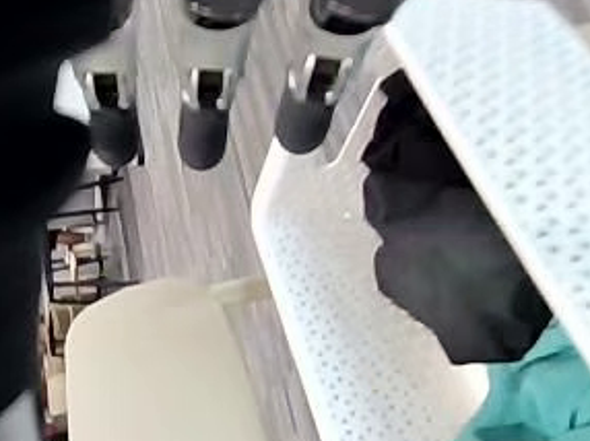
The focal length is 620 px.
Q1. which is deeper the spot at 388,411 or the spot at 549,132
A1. the spot at 388,411

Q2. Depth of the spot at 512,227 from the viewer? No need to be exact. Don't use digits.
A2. twenty-eight centimetres

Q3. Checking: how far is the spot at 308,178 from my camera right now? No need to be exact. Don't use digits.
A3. fifty-three centimetres

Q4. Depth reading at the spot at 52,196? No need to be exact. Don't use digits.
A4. seven centimetres

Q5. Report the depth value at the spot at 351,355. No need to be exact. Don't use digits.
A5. forty-nine centimetres

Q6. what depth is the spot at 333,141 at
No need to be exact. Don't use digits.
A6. fifty centimetres

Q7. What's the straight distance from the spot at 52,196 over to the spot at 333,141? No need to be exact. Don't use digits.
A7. forty-four centimetres

